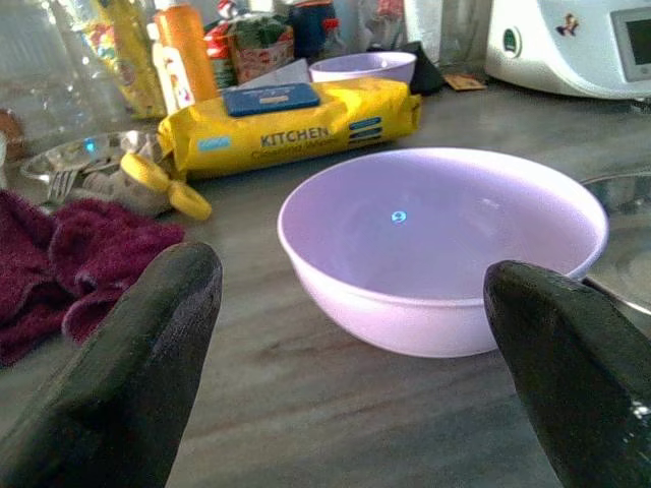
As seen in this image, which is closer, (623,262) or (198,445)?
(198,445)

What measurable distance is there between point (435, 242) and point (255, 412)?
130 mm

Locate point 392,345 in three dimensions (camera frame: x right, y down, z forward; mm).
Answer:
(25, 40, 161)

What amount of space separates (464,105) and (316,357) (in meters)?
0.447

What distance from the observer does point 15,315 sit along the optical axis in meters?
0.228

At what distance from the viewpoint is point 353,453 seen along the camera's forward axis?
159 mm

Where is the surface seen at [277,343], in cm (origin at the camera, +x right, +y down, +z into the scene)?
(-2.6, 5.1, 21.1)

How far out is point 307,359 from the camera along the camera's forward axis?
0.200 meters

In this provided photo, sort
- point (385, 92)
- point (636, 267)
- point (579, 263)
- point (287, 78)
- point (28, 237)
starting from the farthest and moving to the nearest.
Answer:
point (287, 78) → point (385, 92) → point (28, 237) → point (636, 267) → point (579, 263)

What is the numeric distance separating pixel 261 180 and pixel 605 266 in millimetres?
280

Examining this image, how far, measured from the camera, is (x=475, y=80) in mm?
610

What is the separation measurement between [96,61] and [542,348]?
680 mm

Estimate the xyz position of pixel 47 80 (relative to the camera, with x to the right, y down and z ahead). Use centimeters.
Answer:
(-40.4, -23.5, 59.2)

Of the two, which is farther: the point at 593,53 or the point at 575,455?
the point at 593,53

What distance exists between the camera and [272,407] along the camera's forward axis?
180mm

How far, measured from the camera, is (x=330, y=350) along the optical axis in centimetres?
20.3

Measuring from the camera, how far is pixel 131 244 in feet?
0.815

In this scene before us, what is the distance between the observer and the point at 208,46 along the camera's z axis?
0.524m

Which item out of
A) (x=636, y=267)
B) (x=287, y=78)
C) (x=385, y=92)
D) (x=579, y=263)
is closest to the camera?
(x=579, y=263)

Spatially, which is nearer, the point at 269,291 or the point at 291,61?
the point at 269,291

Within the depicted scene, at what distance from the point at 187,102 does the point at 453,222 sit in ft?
1.286

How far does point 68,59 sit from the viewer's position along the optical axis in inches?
22.95

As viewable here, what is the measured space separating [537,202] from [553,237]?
24 millimetres
